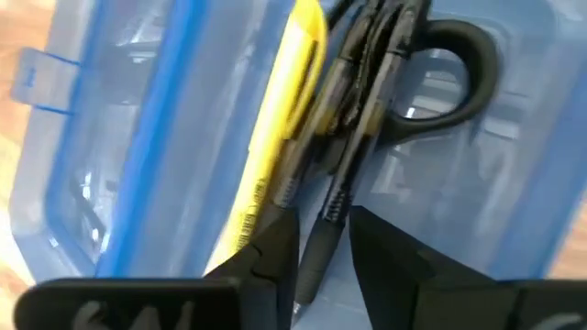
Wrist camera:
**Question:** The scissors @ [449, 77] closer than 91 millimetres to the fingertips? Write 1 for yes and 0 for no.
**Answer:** 1

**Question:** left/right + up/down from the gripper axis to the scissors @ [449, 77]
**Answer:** right: 46 millimetres, up: 48 millimetres

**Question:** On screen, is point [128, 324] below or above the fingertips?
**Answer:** below

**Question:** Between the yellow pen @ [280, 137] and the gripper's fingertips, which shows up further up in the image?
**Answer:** the yellow pen @ [280, 137]

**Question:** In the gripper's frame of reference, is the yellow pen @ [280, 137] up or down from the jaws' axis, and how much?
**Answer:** up: 26 millimetres

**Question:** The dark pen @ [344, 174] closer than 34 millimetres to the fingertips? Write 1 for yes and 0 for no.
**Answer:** 1

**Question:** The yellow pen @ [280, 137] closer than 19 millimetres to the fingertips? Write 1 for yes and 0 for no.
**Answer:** 0

